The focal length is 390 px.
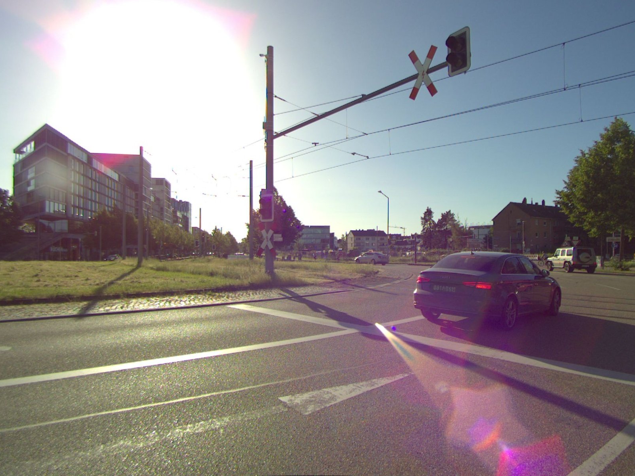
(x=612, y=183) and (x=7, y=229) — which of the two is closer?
(x=612, y=183)

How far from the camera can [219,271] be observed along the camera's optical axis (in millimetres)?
16828

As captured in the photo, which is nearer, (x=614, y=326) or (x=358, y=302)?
(x=614, y=326)

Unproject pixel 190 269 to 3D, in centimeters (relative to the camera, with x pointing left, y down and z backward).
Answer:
(636, 154, -1947)

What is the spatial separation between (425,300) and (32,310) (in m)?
7.93

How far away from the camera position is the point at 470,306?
21.6 feet

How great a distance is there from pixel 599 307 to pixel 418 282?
568 cm

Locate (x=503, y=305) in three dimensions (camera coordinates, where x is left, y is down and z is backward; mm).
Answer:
(-3386, 1185, -7165)

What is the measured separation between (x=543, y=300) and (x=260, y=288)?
25.2 feet

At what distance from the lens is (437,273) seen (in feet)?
22.5

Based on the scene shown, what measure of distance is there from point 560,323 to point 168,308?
26.9 ft

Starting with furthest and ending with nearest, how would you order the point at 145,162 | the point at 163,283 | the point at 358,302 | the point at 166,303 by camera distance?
the point at 145,162 → the point at 163,283 → the point at 358,302 → the point at 166,303

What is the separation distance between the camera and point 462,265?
6899 mm

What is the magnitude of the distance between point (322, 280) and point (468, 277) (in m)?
9.19

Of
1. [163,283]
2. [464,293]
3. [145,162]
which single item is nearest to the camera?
[464,293]

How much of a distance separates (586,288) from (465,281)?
1014 centimetres

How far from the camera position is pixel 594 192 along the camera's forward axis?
105ft

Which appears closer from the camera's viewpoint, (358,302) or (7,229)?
(358,302)

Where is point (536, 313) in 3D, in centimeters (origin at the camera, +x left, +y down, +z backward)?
(-478, 160, -859)

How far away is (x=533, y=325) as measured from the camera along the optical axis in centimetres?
743

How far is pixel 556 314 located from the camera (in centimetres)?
855

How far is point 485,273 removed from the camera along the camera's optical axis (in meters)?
6.90

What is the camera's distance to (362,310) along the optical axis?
876 cm
